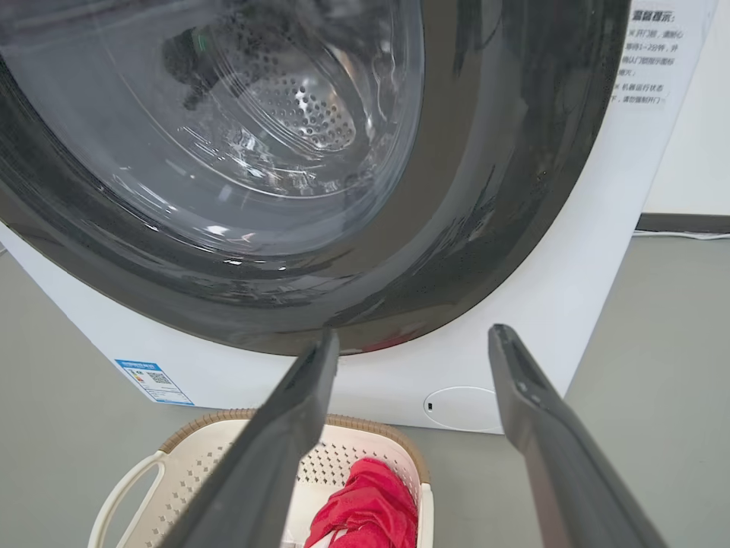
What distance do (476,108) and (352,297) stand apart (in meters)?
0.169

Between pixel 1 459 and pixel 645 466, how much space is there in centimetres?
90.6

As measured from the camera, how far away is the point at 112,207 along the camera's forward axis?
0.330 m

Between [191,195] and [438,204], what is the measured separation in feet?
0.726

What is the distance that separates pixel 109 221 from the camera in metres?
0.335

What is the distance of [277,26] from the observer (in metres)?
0.233

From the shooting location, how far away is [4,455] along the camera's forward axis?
587 mm

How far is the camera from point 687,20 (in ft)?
0.506

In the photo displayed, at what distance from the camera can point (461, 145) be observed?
0.187 meters

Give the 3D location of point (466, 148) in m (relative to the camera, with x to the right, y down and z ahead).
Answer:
(0.052, -0.064, 0.187)

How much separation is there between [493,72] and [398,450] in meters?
0.343

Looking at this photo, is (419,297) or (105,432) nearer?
(419,297)

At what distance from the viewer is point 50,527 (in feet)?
1.648

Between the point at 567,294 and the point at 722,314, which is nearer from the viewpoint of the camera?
the point at 567,294

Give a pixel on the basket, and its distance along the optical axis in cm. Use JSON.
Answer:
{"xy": [188, 464], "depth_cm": 43.4}

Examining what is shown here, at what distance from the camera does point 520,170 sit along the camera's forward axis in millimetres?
187

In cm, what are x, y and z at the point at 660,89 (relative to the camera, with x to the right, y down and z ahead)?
(15.6, -9.8, 17.7)

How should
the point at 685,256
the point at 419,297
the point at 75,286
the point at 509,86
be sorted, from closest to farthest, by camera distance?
the point at 509,86 → the point at 419,297 → the point at 75,286 → the point at 685,256
